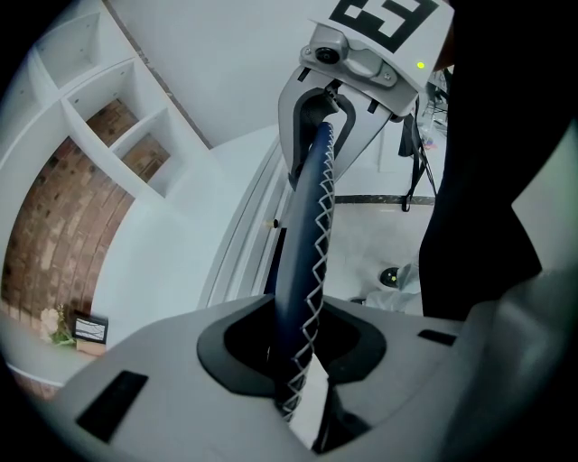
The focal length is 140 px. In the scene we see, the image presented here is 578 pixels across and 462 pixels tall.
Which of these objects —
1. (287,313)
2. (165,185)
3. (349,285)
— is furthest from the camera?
(349,285)

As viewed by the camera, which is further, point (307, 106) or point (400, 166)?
point (400, 166)

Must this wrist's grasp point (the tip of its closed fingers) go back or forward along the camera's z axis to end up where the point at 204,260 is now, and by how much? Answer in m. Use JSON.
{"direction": "forward", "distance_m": 0.077}

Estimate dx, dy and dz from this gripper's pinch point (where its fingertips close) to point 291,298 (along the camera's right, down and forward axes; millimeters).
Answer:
(-5, -13, -35)

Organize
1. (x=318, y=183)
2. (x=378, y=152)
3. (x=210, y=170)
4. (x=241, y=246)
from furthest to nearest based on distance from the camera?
(x=378, y=152) > (x=210, y=170) > (x=241, y=246) > (x=318, y=183)

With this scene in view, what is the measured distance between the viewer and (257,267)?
0.908 feet

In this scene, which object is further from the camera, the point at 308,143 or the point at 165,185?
the point at 165,185

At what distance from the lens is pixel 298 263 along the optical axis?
0.081 metres

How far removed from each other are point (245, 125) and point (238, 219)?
2.503 ft

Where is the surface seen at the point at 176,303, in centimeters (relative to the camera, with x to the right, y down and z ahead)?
(-17.5, 11.8, 16.5)

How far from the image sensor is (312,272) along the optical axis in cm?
7.8

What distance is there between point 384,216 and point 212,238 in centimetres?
106.7

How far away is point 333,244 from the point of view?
2.981ft

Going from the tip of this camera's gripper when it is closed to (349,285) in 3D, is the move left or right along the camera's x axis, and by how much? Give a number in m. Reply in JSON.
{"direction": "right", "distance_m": 0.378}

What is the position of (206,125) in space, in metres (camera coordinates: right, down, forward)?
(-0.526, -0.684, 0.684)

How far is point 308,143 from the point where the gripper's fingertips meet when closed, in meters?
0.149

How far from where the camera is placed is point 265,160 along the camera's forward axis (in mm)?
286

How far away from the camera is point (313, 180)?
10.6cm

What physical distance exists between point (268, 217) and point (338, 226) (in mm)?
778

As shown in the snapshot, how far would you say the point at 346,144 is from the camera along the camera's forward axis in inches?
4.05

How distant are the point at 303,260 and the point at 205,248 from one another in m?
0.184

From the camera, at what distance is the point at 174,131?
1.283ft

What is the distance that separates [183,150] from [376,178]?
42.44 inches

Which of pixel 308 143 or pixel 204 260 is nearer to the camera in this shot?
pixel 308 143

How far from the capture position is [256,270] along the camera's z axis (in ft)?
0.917

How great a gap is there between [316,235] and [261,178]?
0.234 meters

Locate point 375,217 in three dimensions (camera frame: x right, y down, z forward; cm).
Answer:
(64.5, -8.6, 88.3)
